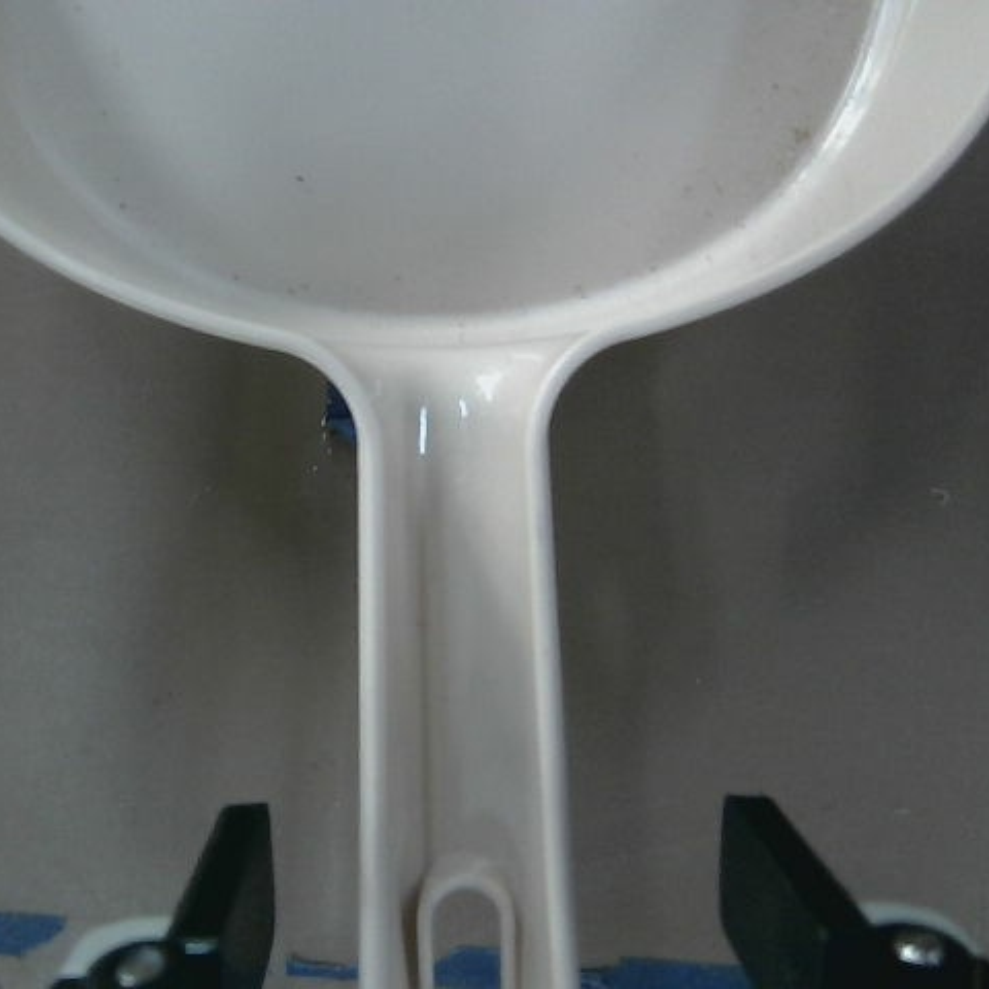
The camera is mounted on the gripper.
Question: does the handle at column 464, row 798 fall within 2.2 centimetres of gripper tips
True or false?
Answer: True.

